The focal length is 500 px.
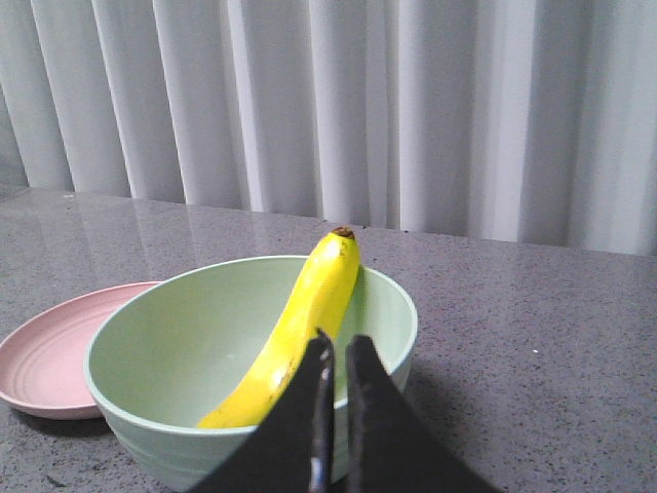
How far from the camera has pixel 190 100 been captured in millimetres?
815

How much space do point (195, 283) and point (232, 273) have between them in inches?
1.16

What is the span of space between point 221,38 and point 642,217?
62.3 centimetres

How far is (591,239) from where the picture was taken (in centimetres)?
64.0

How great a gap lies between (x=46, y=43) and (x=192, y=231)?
0.459 metres

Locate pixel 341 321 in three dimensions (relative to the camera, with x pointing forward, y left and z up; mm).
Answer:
(365, -6, -63)

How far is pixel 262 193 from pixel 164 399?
0.511 metres

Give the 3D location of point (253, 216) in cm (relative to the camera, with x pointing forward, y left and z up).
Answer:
(82.3, 13.0, 3.2)

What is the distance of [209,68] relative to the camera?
78.7cm

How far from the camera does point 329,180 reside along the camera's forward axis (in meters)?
0.756

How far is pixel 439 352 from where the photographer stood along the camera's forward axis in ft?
1.424

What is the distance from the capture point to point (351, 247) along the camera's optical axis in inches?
14.26

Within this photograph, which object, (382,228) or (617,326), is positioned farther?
(382,228)

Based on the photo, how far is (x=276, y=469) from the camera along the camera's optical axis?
0.067 metres

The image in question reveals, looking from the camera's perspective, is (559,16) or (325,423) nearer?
(325,423)

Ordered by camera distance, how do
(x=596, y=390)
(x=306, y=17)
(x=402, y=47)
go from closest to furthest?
(x=596, y=390)
(x=402, y=47)
(x=306, y=17)

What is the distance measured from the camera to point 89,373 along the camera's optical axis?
27.4 cm

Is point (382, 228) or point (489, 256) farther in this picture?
point (382, 228)

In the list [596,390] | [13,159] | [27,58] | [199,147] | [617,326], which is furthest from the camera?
[13,159]

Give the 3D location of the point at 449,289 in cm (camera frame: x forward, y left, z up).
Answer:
(54.3, -12.6, -5.8)

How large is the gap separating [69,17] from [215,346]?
747 millimetres

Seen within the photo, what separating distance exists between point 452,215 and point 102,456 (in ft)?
1.686

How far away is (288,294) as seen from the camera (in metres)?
0.400
